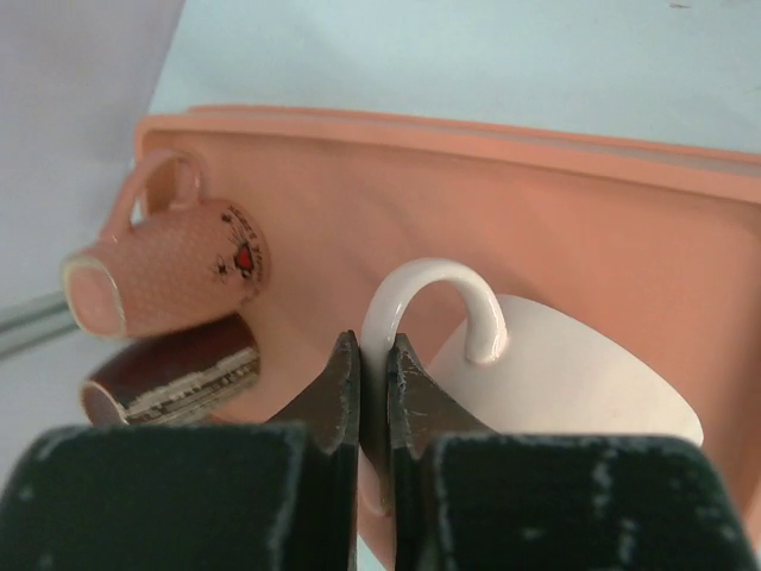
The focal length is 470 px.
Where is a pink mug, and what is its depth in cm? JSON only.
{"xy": [178, 270], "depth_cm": 22.6}
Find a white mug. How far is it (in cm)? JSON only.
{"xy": [521, 365], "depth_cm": 13.9}
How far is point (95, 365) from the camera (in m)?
0.418
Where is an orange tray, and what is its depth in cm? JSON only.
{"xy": [633, 237], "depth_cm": 18.5}
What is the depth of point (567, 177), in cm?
18.9
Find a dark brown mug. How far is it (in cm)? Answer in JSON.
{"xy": [170, 380], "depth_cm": 25.4}
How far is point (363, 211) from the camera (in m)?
0.237
